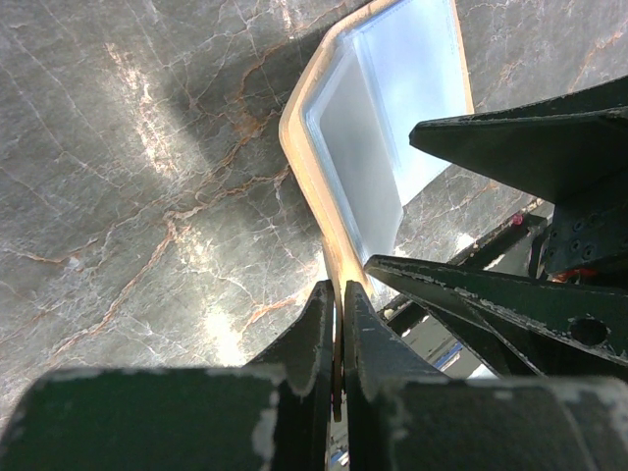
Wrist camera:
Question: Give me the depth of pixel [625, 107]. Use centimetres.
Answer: About 13.5 centimetres.

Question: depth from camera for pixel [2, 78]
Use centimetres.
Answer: About 12.0 centimetres from the camera.

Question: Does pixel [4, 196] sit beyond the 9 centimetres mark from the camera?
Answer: yes

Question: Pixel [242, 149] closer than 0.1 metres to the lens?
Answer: no

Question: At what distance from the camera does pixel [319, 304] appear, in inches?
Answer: Pixel [319, 304] sits about 4.7 inches away.

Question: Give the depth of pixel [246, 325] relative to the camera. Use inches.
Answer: Close to 8.0 inches.

